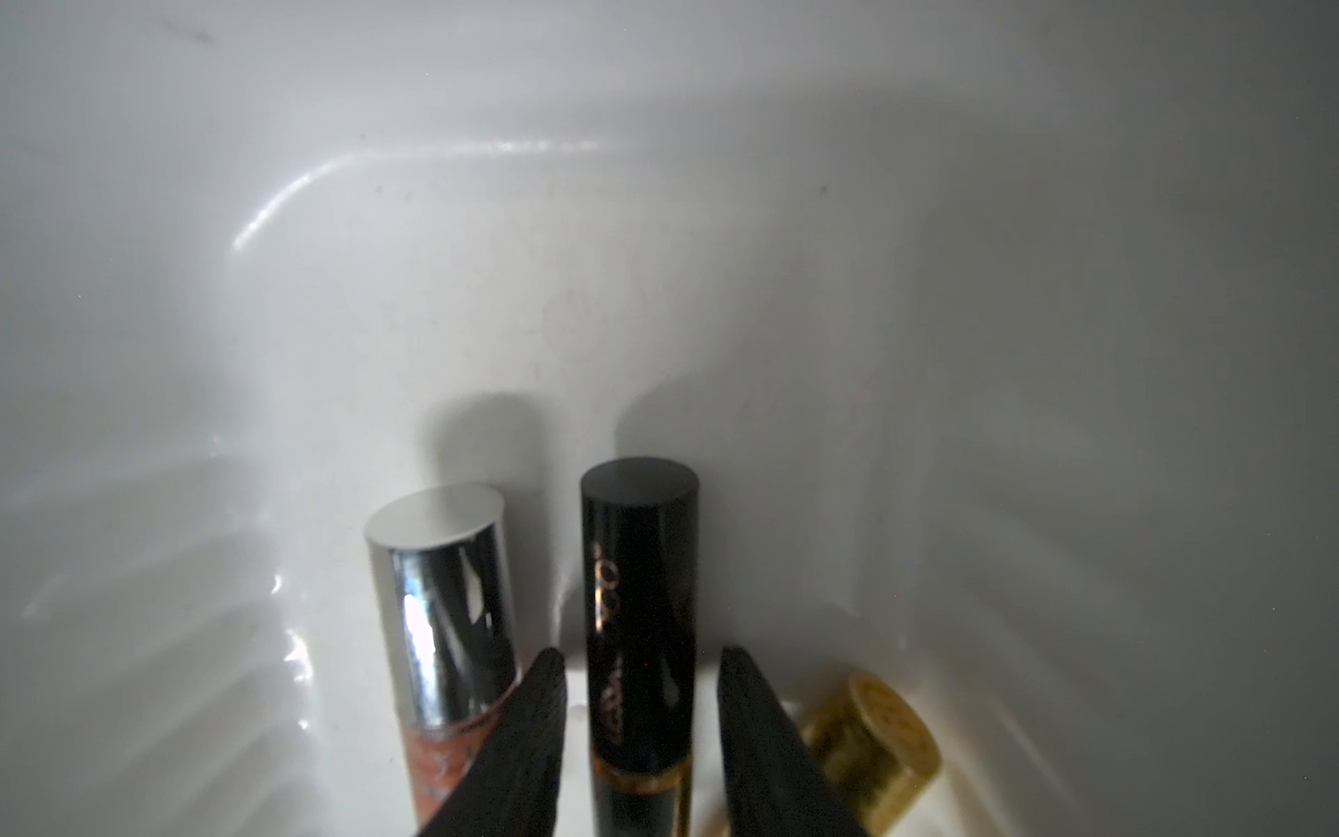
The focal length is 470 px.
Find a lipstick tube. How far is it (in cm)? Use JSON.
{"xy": [639, 495], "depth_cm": 7.4}
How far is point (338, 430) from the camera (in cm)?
8.7
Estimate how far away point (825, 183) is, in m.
0.069
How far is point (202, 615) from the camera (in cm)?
8.8
